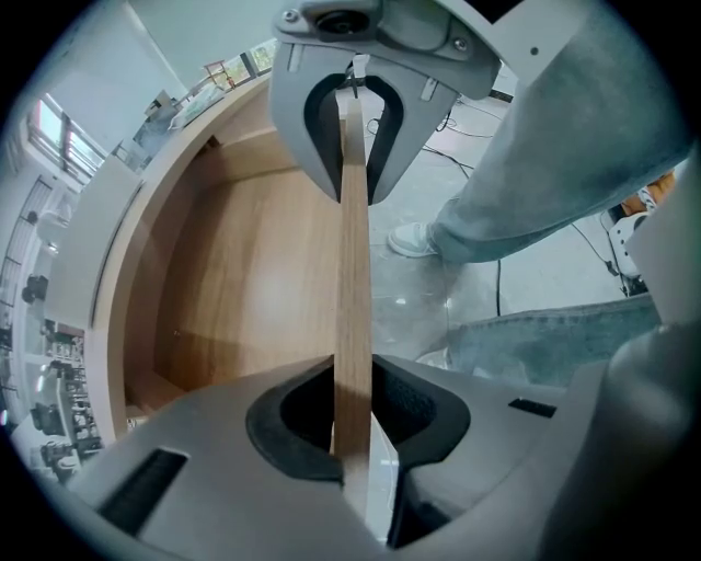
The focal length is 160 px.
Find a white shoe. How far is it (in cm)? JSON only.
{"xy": [410, 240], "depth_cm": 48.0}
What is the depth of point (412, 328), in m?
0.441
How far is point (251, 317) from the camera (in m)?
0.146
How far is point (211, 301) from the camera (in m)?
0.150
